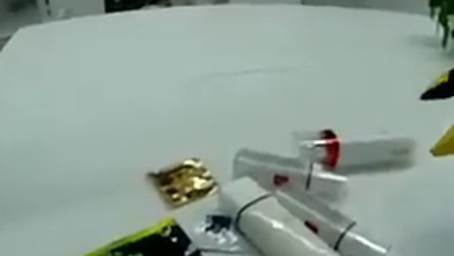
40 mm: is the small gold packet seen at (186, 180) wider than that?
Yes
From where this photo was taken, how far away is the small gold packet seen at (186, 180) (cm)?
37.2 cm
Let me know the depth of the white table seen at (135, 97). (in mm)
528 mm
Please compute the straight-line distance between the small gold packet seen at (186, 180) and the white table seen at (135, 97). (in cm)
22.4 cm
